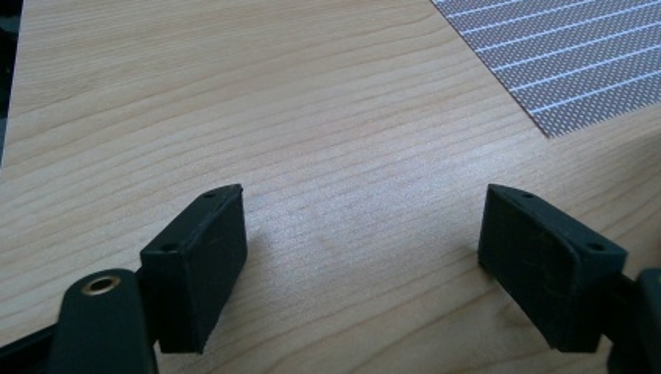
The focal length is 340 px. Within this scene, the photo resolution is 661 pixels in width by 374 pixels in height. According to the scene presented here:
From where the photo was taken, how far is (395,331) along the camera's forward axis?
9.4 cm

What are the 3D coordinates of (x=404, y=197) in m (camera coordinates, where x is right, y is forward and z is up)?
(0.025, 0.115, -0.003)

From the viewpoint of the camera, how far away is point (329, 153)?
4.86 inches

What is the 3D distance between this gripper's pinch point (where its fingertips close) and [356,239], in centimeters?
1.1

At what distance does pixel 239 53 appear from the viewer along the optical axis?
14.9 cm

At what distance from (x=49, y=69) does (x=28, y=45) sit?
2.1 centimetres

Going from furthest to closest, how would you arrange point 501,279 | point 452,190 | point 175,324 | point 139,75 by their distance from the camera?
point 139,75
point 452,190
point 501,279
point 175,324

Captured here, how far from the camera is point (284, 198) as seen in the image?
0.115 m

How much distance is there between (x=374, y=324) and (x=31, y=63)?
0.586ft

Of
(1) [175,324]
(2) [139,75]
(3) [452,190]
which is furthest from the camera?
(2) [139,75]

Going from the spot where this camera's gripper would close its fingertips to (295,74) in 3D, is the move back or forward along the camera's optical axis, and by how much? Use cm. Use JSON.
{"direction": "forward", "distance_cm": 3.0}

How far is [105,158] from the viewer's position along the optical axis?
0.123 metres

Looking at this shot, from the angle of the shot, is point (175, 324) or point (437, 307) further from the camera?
point (437, 307)

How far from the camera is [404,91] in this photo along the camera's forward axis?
0.138 meters

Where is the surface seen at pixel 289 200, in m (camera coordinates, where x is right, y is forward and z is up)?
(-0.014, 0.114, -0.004)

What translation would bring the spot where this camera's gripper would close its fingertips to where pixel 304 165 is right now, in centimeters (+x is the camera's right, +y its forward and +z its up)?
(-1.9, 0.7, 1.5)

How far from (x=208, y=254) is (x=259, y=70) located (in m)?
0.098

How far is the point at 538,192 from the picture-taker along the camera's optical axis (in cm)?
11.5

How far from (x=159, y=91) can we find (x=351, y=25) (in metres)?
0.090

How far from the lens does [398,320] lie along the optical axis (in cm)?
9.5

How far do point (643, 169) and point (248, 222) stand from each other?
0.458 feet

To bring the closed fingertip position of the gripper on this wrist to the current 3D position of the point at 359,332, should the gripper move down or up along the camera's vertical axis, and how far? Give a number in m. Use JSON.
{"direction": "down", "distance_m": 0.033}

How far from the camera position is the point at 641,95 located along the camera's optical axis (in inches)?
5.40

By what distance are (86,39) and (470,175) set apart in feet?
0.581

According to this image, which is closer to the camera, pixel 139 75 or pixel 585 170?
pixel 585 170

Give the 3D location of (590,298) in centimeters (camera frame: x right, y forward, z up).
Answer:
(4.8, 6.2, -2.1)
